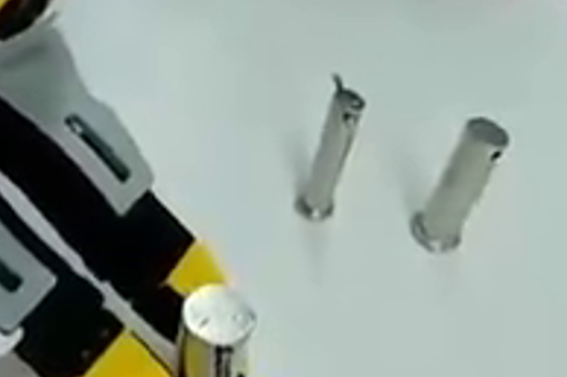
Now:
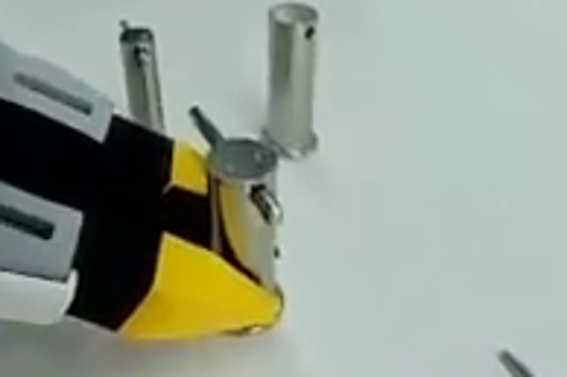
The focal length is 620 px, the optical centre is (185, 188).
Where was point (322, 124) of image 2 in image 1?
[468, 226]
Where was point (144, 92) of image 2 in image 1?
[336, 149]
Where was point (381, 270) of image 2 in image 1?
out of view
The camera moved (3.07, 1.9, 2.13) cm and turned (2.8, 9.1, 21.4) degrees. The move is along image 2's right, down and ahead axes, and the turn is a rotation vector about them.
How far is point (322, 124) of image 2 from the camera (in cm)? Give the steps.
Same point in image 1: (468, 226)
Lens distortion: too large to triangulate
Estimated depth: about 28.5 cm
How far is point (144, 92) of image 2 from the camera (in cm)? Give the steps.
Same point in image 1: (336, 149)
Lens distortion: small
With the camera's turn undone = (336, 149) rotated by (-2.8, -9.1, -21.4) degrees = (218, 146)
Parallax in x = 218 - 144 = 74 px
Pixels from centre = 218 - 185 = 33 px
Depth = (focal length * move right - pixels from centre * move ahead) / parallax = (620 * 3.07 - 33 * 2.13) / 74 = (1903.4 - 70.29) / 74 = 1833.11 / 74 = 24.8 cm
